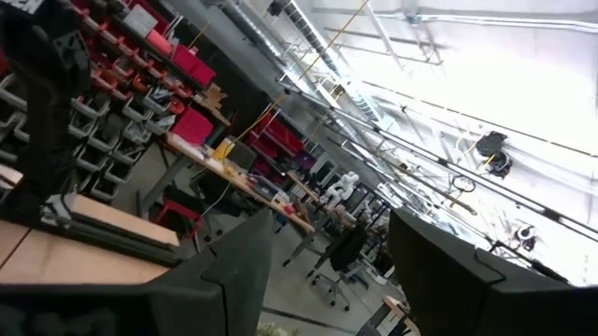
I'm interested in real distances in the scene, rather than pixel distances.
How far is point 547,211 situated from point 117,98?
3.659 metres

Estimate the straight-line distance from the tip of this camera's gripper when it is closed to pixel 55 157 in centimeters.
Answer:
58.2

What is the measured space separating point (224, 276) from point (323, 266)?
447.0cm

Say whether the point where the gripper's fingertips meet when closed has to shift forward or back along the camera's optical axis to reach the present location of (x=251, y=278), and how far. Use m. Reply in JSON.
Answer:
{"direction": "back", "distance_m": 0.033}

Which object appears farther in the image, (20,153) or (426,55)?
(426,55)

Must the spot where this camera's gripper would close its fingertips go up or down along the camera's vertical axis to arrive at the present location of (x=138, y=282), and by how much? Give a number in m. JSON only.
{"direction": "down", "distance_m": 0.221}

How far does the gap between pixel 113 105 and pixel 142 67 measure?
30.3cm

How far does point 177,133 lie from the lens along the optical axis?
7.368ft

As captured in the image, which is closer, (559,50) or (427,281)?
(427,281)

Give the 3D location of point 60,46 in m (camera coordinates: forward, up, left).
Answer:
(0.361, 0.150, 0.290)

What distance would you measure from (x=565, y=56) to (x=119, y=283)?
10.639 ft

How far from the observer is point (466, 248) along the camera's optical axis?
7.2cm

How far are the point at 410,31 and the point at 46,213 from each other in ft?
11.898

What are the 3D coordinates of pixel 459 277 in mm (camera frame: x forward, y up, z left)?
(65, -23, -34)

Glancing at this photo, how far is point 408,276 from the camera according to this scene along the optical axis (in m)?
0.088

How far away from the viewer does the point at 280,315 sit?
2743mm

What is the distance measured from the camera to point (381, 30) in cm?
348.9

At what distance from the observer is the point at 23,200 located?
0.544 m

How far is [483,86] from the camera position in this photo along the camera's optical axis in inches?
127.95

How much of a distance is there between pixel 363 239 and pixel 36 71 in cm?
375.8

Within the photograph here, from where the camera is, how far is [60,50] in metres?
0.362

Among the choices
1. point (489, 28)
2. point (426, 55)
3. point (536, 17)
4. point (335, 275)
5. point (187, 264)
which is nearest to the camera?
point (187, 264)

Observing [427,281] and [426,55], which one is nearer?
[427,281]

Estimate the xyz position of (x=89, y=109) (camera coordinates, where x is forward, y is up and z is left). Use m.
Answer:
(1.801, 0.363, 1.272)

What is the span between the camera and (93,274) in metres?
0.572

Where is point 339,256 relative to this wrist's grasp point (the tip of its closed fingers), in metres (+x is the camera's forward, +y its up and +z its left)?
(3.697, -1.071, -0.486)

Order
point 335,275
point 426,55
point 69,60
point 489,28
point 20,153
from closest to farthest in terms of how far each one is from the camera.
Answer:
point 69,60 → point 20,153 → point 489,28 → point 426,55 → point 335,275
